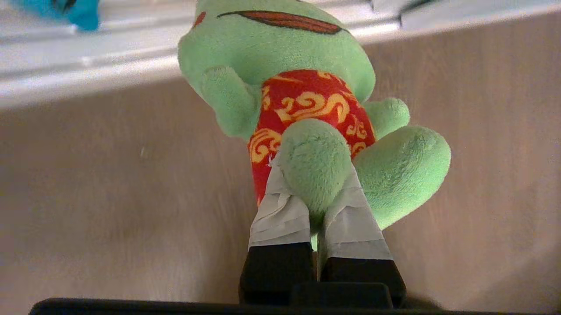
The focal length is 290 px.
How distant is point (x=520, y=162) from the bright green soft toy @ (x=281, y=52)?
[A] 99in
[B] 51in
B
How distant is point (x=214, y=241) from point (x=17, y=63)?
[A] 17in
[B] 5in
[C] 30in
[D] 9in
A
How distant is point (x=458, y=70) from point (x=127, y=178)?
[A] 38in
[B] 19in
[C] 10in
[D] 76in
A
How distant is point (x=471, y=141) from point (x=540, y=107)?
[A] 16in
[B] 26in
A
How far from the camera would you say the bright green soft toy @ (x=281, y=52) is?
[A] 7in
[B] 5in
[C] 2in
[D] 3in
A
